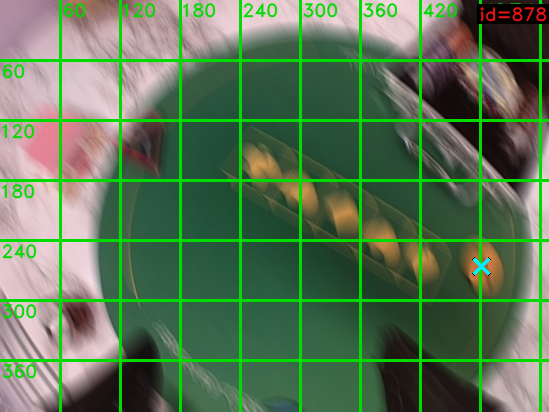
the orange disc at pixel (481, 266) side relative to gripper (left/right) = Right
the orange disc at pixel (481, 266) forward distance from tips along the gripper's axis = 13 centimeters
